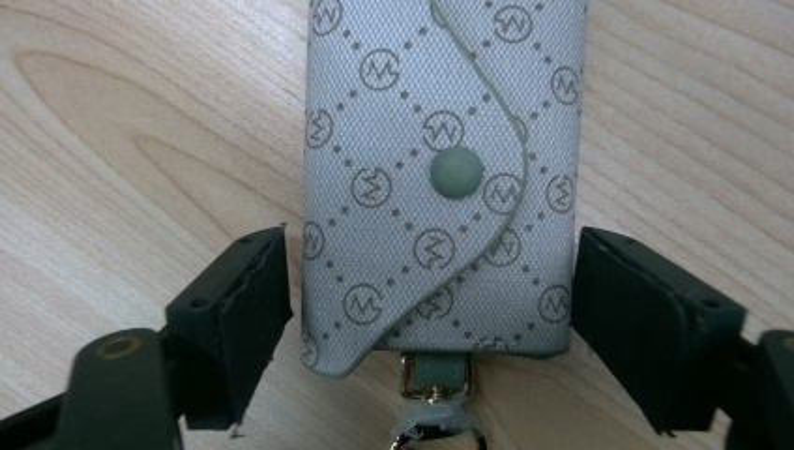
<question>the round snap button how wide</question>
<answer>1.0 centimeters.</answer>
<question>Give me the depth of the round snap button.
a. 13.1 centimeters
b. 8.2 centimeters</question>
<answer>b. 8.2 centimeters</answer>
